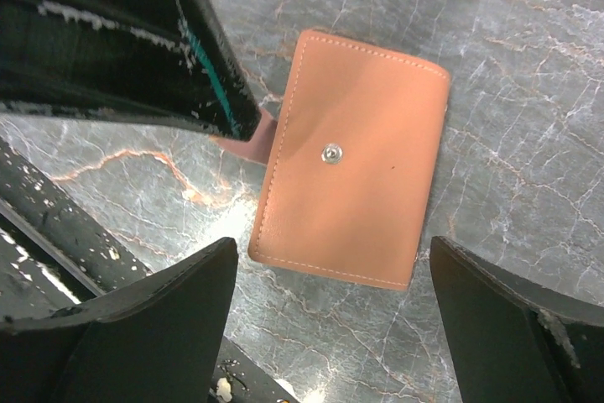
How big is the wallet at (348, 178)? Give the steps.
True size ≈ 10.5 cm
Opposite edges: (326, 276), (378, 47)
Apparent size = sqrt((378 - 326)^2 + (276 - 47)^2) = 235 px
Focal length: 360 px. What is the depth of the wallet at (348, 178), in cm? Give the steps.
Depth = focal length * true size / apparent size = 360 * 10.5 / 235 = 16.1 cm
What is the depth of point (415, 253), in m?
0.166
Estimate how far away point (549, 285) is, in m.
0.176
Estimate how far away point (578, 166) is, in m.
0.180
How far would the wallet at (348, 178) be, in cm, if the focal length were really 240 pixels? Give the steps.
Depth = focal length * true size / apparent size = 240 * 10.5 / 235 = 10.7 cm
